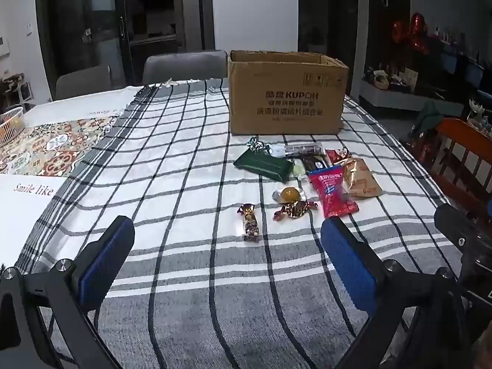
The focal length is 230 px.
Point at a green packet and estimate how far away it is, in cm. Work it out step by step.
Position in the image: (259, 163)
Opposite edges: (240, 156), (290, 172)
Apparent span = √((290 - 240)² + (172 - 156)²) = 52 px
Physical span ≈ 8.9 cm
Depth = focal length × physical span / apparent span = 230 × 8.9 / 52 = 39.4 cm
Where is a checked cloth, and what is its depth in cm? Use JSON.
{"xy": [198, 302], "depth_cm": 19.1}
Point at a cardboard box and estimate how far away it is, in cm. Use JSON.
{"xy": [280, 93], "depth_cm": 40.7}
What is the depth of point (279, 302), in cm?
18.7
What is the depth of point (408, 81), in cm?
193.2
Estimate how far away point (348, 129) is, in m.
0.474
